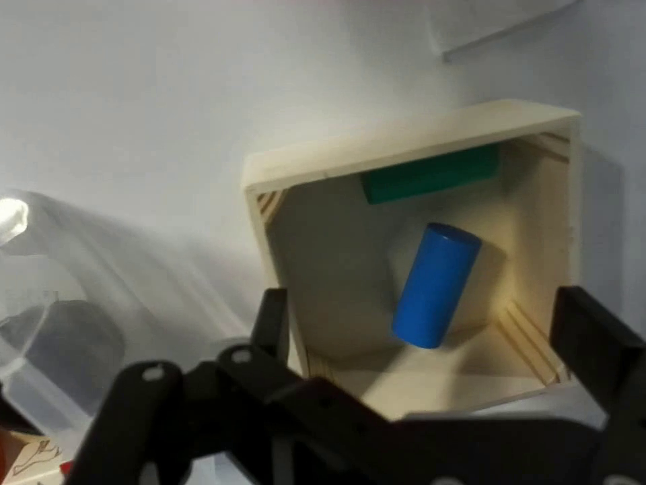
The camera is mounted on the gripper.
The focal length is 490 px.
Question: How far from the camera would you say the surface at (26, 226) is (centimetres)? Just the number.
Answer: 24.0

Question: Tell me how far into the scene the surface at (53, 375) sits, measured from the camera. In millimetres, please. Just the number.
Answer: 161

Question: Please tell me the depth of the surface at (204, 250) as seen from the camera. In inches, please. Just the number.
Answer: 10.2

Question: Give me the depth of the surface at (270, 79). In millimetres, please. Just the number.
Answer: 230

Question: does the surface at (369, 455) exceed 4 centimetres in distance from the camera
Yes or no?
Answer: yes

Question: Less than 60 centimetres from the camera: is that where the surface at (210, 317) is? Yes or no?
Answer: yes

